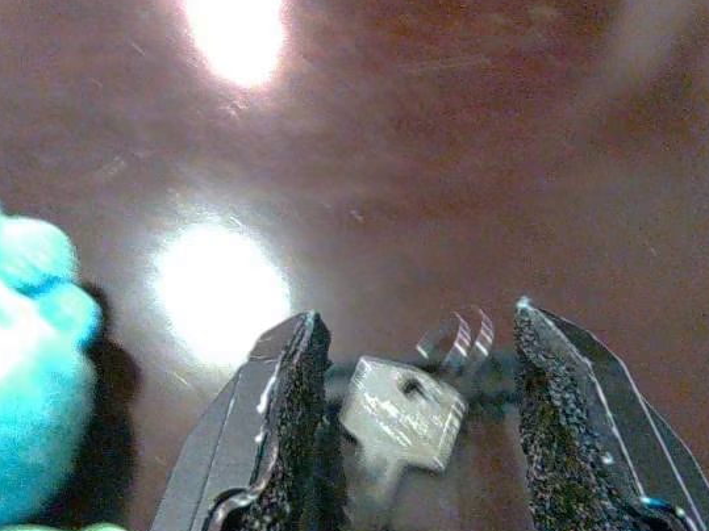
Is the separation between point x=134, y=117 and the camera under 40 centimetres?
(1) No
(2) Yes
(2)
Camera-to-point x=468, y=87 range?
(1) 18.9 centimetres
(2) 54.5 centimetres
(3) 26.9 centimetres
(4) 38.3 centimetres
(1)
In this picture, how far from the camera is point x=30, y=175?
(1) 26.1 centimetres
(2) 17.2 centimetres
(3) 11.3 centimetres
(2)
what is distance of point x=451, y=417 to the camera
(1) 7.5 centimetres
(2) 4.6 centimetres
(3) 12.1 centimetres
(3)
From where this photo was taken, how far away is point x=567, y=481?
(1) 35.4 centimetres
(2) 7.7 centimetres
(3) 16.6 centimetres
(2)
What's the distance from my viewpoint to point x=533, y=170?
(1) 35.8 centimetres
(2) 16.6 centimetres
(3) 3.6 centimetres
(4) 7.7 centimetres
(2)
